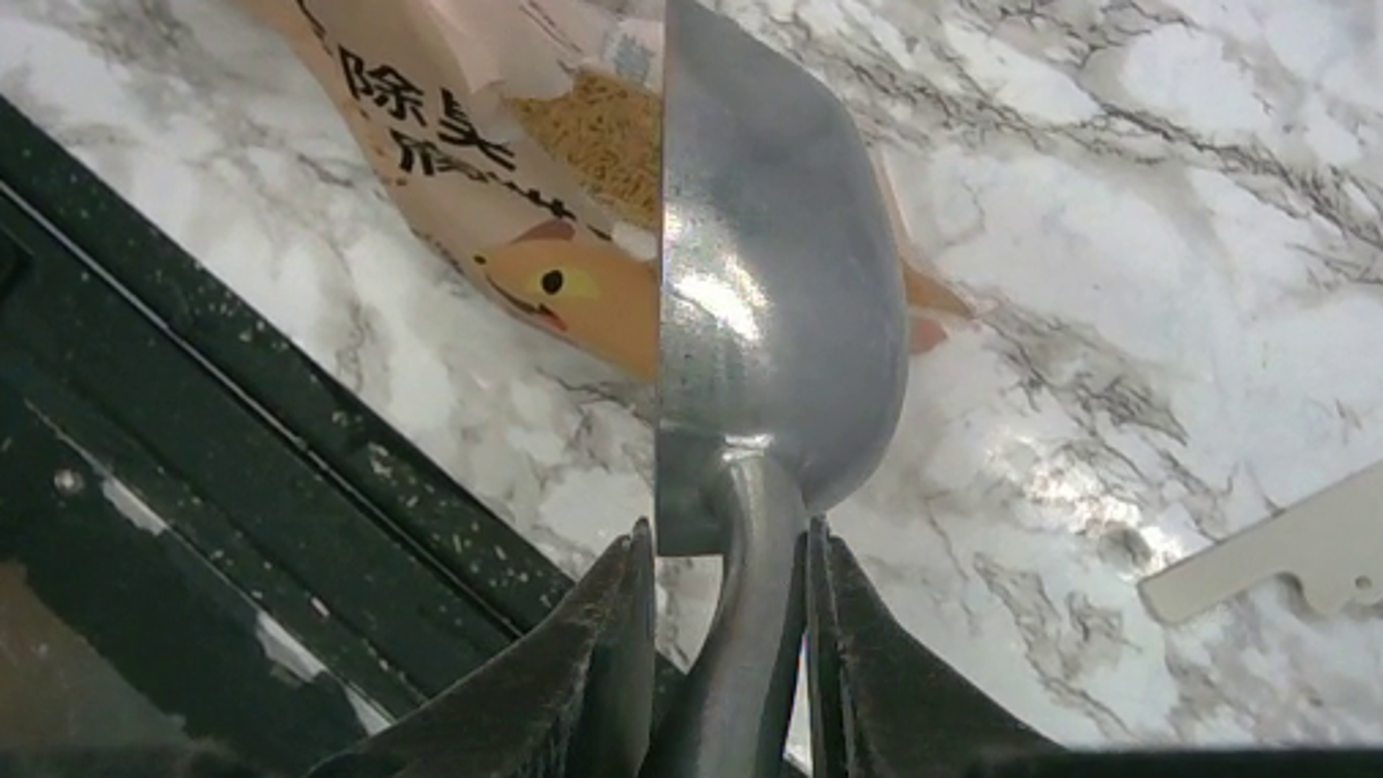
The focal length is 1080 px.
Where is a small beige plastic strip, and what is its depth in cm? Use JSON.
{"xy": [1316, 541], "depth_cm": 43.2}
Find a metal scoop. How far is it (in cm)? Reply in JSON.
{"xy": [770, 296], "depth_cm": 15.6}
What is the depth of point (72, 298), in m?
0.490
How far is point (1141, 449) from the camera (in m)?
0.447
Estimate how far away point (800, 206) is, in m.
0.164
